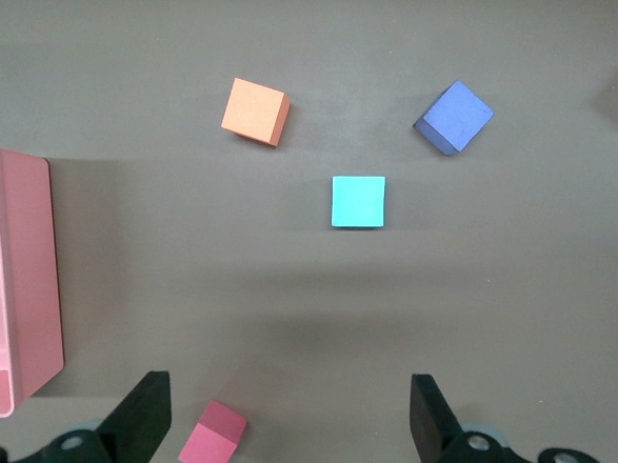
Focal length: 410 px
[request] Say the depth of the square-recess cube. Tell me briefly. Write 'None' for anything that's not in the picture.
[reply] None
[request] Locate a dark pink cube and estimate the distance from the camera (centimeters). Write 'None' for anything that's not in the picture.
[reply] (214, 438), 51.6 centimeters
